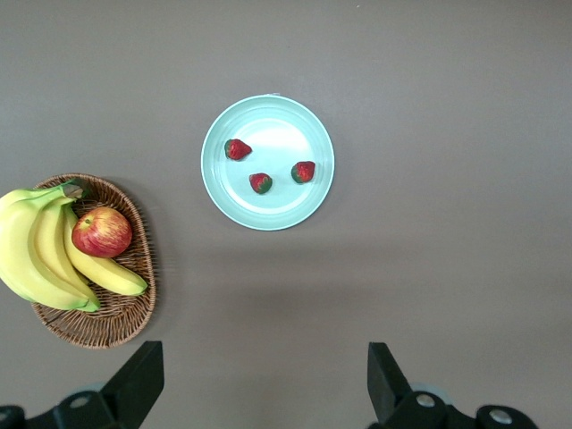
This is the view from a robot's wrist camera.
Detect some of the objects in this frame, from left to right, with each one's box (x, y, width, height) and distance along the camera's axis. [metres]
- yellow banana: [0, 185, 89, 124], 0.453 m
- brown wicker basket: [32, 173, 124, 176], 0.567 m
- yellow banana: [35, 198, 65, 114], 0.482 m
- yellow banana: [63, 205, 84, 91], 0.520 m
- red apple: [72, 206, 60, 51], 0.489 m
- light blue plate: [201, 95, 133, 136], 0.524 m
- red strawberry: [224, 139, 28, 21], 0.508 m
- red strawberry: [249, 172, 24, 22], 0.514 m
- red strawberry: [290, 161, 25, 22], 0.507 m

